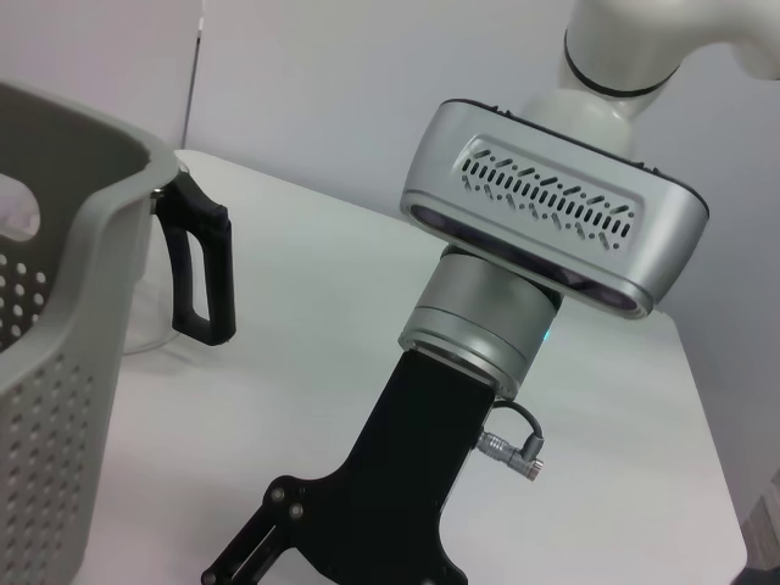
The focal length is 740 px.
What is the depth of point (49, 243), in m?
0.308
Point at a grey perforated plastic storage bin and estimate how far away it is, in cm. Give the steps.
Pixel: (90, 167)
Opposite edges: (88, 111), (88, 530)
Span in the image = 530 - 111 = 419 px
Physical span ~ 17.3 cm
Distance from the camera = focal length * physical span / span in the image = 740 * 17.3 / 419 = 30.6 cm
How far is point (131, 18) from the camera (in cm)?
68.8
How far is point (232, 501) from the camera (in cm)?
39.8
